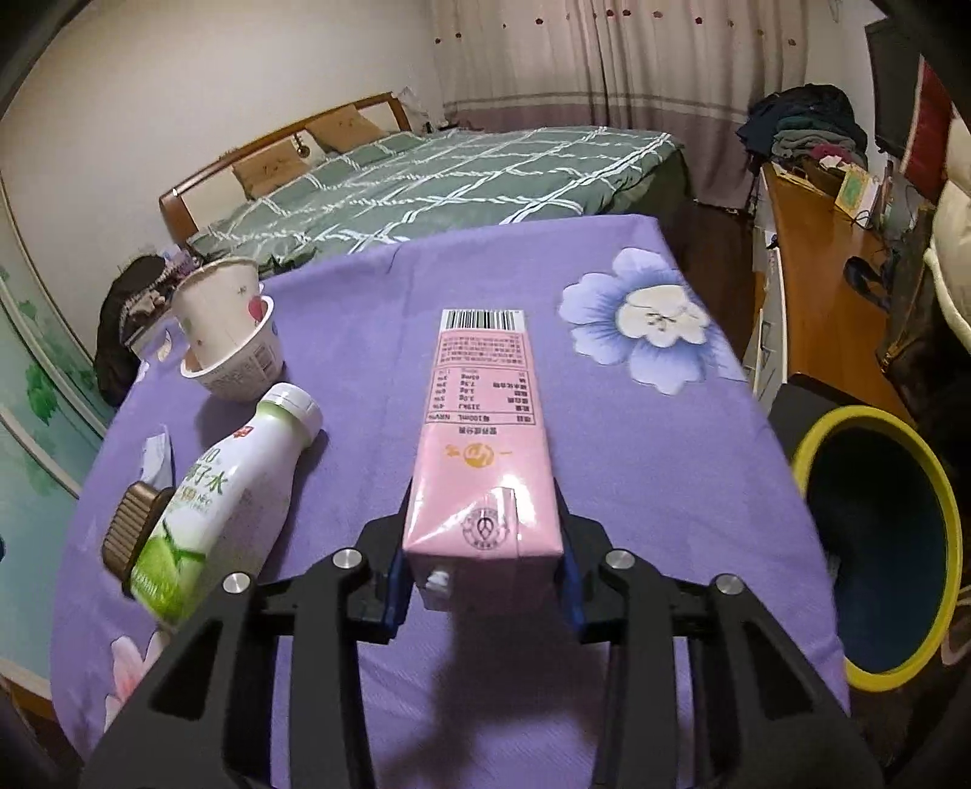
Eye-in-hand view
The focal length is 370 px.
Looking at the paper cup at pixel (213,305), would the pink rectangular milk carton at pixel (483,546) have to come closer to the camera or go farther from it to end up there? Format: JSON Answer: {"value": "farther"}
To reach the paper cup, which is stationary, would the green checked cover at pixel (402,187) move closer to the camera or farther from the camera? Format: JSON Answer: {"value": "closer"}
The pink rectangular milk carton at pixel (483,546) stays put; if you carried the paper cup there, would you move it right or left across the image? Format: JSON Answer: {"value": "right"}
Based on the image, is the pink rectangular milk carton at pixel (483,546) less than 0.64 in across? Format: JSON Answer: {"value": false}
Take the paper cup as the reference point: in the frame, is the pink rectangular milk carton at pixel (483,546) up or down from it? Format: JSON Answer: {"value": "down"}
